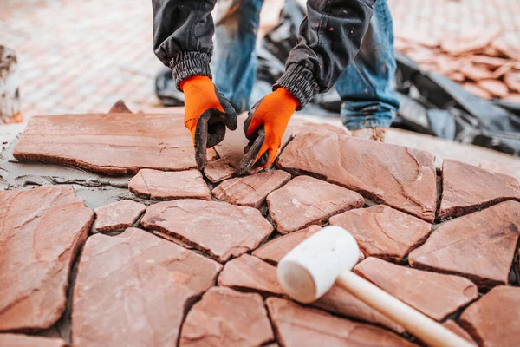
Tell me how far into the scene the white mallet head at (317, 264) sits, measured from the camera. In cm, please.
Its depth is about 75.3 centimeters.

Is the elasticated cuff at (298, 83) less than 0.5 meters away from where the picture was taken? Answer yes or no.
no

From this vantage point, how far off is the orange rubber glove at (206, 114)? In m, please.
1.008 meters from the camera.

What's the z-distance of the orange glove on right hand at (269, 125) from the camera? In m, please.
Approximately 1.006 meters.

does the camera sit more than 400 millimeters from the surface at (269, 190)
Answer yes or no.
yes

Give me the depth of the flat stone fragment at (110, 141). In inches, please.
Estimated at 43.8 inches.

